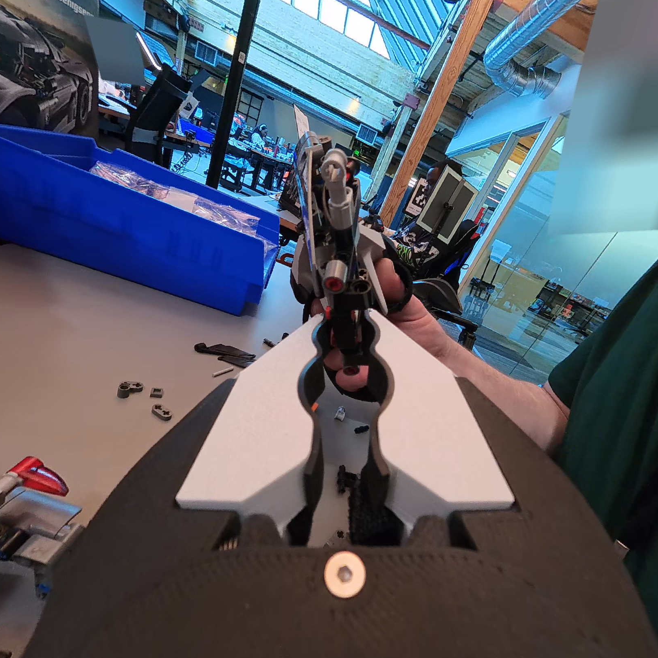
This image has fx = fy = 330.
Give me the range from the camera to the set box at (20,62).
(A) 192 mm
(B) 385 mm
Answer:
B
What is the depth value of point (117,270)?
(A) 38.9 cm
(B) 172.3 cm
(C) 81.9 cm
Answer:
A
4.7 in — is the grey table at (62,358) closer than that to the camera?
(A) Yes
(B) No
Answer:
B
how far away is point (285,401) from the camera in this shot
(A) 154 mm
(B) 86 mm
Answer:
B
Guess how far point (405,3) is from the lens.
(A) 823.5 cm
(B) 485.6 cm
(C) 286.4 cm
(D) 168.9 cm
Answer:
B
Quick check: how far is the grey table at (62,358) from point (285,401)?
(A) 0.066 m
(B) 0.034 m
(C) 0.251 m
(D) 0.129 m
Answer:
C
